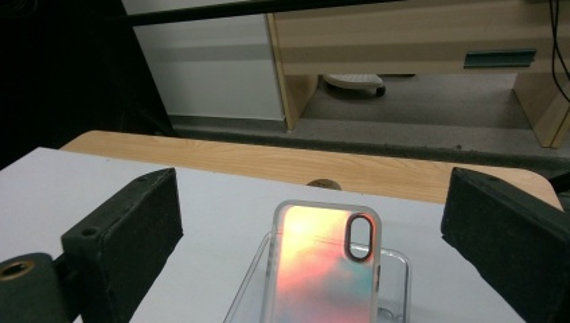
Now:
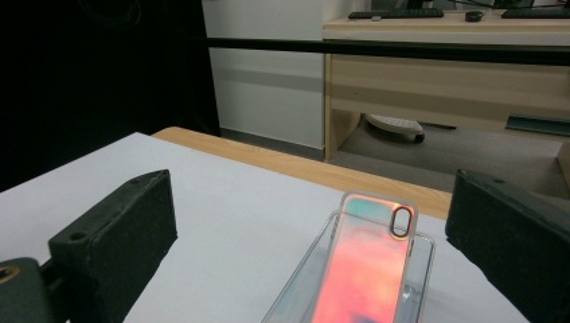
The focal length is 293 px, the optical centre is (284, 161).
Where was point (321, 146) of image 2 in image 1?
[282, 116]
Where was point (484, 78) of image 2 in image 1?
[437, 17]
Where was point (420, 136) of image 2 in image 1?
[381, 89]
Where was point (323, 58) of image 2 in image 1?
[265, 20]
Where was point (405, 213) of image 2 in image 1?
[363, 223]
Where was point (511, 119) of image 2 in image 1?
[468, 57]
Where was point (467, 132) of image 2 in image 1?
[426, 77]
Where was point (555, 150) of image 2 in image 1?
[511, 81]
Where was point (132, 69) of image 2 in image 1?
[46, 66]
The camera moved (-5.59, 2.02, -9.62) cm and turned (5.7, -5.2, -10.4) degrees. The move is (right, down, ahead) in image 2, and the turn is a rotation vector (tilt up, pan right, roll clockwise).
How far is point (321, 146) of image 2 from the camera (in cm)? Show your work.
Same point in image 1: (282, 116)
Lens distortion: small
Corrected for the turn = (282, 116) rotated by (-5.7, 5.2, 10.4) degrees = (314, 148)
Disparity in x = 314 − 321 = -7 px, too small to triangulate
Depth ≈ 169.0 cm
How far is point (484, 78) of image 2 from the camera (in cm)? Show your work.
Same point in image 1: (437, 17)
Lens distortion: small
Corrected for the turn = (437, 17) rotated by (-5.7, 5.2, 10.4) degrees = (487, 77)
Disparity in x = 487 − 484 = 3 px, too small to triangulate
Depth ≈ 114.6 cm
